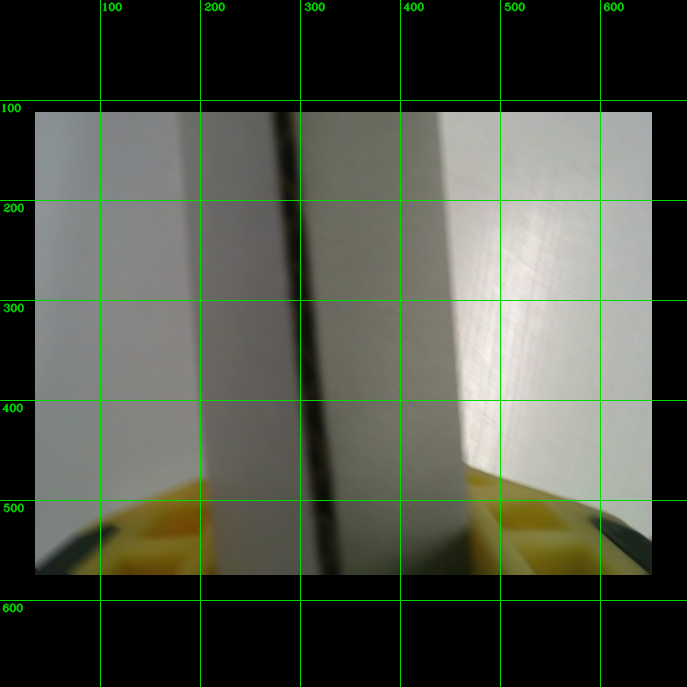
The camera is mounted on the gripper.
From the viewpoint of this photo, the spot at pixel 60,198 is 0.150 m away.
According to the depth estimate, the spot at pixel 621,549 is 0.055 m from the camera.
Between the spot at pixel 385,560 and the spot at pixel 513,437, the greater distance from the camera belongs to the spot at pixel 513,437.
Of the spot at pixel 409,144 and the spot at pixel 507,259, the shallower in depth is the spot at pixel 409,144.
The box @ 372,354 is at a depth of 0.058 m.
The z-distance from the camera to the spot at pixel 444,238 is 0.064 m.
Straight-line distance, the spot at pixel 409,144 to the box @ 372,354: 0.035 m.
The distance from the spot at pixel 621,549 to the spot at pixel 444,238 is 0.054 m.
